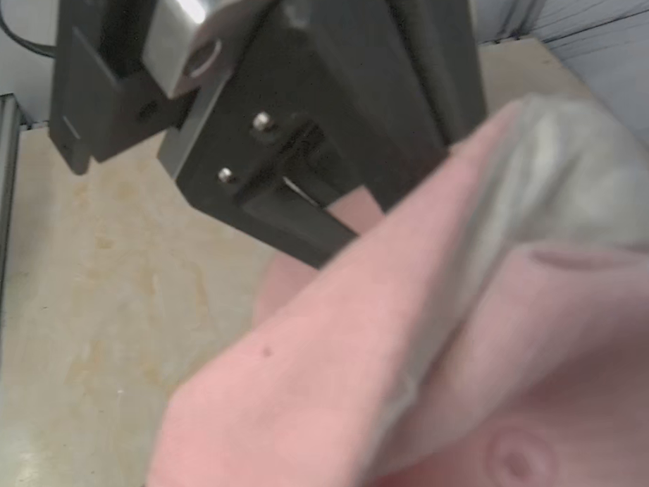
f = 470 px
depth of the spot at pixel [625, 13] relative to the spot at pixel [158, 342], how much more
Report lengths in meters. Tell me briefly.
Around 0.224 m deeper.
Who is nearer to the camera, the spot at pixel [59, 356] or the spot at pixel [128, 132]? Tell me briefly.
The spot at pixel [128, 132], it seems.
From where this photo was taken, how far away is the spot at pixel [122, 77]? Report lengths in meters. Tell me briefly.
I'd say 0.085 m.
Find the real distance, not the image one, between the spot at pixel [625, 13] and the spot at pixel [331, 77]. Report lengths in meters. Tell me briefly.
That's roughly 0.663 m.
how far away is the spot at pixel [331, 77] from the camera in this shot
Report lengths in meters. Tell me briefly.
I'd estimate 0.088 m.
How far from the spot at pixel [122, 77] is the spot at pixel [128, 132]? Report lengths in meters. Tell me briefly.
I get 0.017 m.
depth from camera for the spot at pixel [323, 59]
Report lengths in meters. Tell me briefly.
0.086 m.
